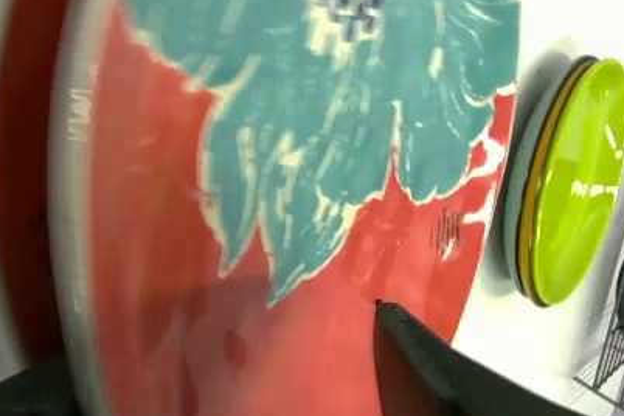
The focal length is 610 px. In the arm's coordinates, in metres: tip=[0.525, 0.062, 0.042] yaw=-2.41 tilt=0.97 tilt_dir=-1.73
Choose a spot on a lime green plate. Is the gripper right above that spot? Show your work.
Lime green plate: pixel (576, 199)
Going straight down, the gripper lands at: (266, 313)
Error right in the image ~ 0.308 m
Error up in the image ~ -0.037 m (measured in the arm's xy plane; from this camera angle, the point appears above the landing spot)
Image right, in the arm's axes = (cos(yaw), sin(yaw)) = (cos(-2.41), sin(-2.41)) = (-0.744, -0.668)
Image up, in the arm's axes = (-sin(yaw), cos(yaw)) = (0.668, -0.744)
Move = error right * image right + error up * image up = 0.308 * (-0.744, -0.668) + (-0.037) * (0.668, -0.744) = (-0.254, -0.178) m
Goal = tip + move = (0.525, 0.062) + (-0.254, -0.178) = (0.271, -0.116) m
Distance to move = sqrt((-0.254)**2 + (-0.178)**2) = 0.310 m
Lined up (within 0.02 m)? 0.310 >= 0.02, so no
